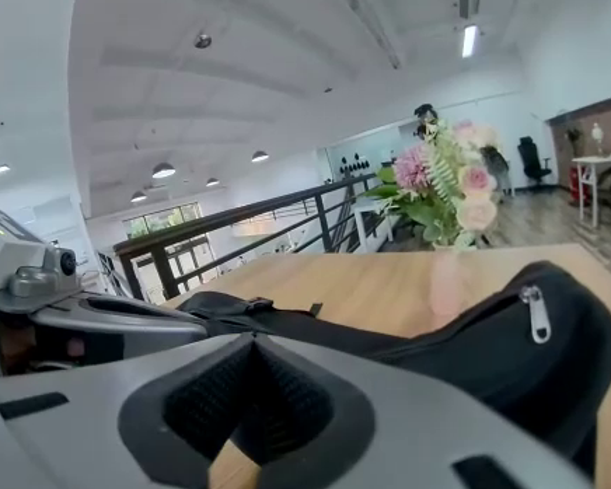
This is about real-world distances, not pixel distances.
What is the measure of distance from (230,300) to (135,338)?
0.197m

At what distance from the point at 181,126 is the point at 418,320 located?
5.603 m

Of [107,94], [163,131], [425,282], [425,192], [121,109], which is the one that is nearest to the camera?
[425,192]

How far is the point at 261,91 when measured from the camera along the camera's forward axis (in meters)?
4.206

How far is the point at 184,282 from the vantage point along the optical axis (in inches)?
35.10

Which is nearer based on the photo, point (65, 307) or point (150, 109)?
point (65, 307)

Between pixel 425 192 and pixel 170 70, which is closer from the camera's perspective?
pixel 425 192

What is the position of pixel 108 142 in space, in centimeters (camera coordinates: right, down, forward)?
(-424.8, -230.3, 306.6)

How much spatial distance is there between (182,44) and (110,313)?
3870mm

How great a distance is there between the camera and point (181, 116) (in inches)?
146.18

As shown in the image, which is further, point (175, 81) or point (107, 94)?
point (175, 81)

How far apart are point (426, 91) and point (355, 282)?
595.9 cm

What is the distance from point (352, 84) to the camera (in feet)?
16.479

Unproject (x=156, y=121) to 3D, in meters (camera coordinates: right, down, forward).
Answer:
(-3.066, -2.677, 3.333)

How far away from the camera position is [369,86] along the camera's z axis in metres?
4.893

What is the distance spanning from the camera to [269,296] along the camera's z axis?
597 mm

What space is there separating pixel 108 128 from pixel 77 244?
3185mm

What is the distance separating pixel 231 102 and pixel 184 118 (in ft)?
3.953

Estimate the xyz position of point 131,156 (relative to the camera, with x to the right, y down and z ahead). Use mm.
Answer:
(-4383, -2300, 3957)

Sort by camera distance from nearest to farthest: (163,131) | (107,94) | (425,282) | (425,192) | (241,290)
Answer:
1. (425,192)
2. (425,282)
3. (241,290)
4. (107,94)
5. (163,131)

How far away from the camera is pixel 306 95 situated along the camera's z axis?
5.069m

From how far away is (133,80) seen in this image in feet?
6.978

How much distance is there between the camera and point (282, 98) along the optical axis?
4.857 metres
